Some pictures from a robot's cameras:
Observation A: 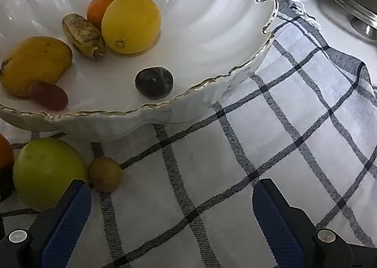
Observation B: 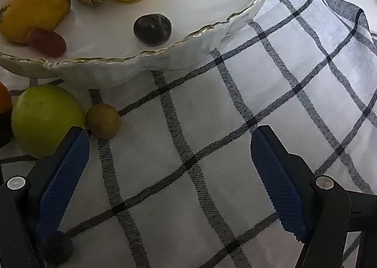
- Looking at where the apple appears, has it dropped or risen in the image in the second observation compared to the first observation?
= risen
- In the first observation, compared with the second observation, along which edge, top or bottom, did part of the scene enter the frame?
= top
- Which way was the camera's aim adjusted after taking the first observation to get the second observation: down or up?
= down
